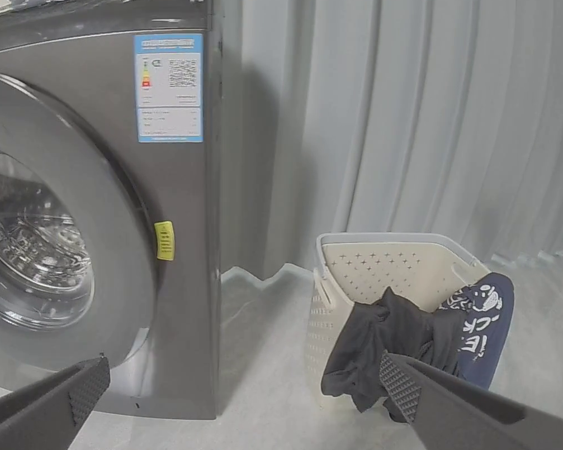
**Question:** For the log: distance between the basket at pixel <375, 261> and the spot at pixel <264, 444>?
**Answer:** 493 millimetres

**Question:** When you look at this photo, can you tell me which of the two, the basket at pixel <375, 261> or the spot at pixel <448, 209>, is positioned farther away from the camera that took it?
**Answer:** the spot at pixel <448, 209>

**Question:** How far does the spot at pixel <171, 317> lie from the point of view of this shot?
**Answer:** 389 millimetres

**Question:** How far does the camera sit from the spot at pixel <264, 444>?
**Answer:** 534 millimetres

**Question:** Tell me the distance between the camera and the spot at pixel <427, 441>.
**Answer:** 73 millimetres

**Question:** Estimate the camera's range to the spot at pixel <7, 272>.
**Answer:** 388 millimetres

